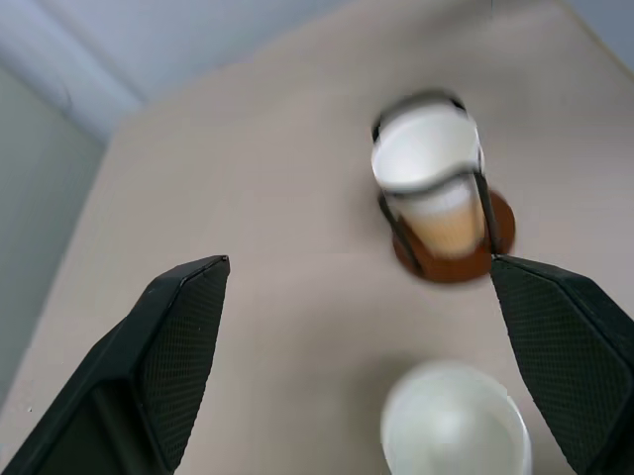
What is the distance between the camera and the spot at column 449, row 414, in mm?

approximately 249 millimetres

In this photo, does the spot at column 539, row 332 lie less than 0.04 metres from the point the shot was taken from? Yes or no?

no

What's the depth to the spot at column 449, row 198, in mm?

approximately 250 millimetres

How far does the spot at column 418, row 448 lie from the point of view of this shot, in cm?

approximately 22.8 centimetres

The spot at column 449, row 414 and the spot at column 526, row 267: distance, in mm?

approximately 197 millimetres

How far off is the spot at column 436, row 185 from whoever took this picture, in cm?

approximately 23.8 centimetres

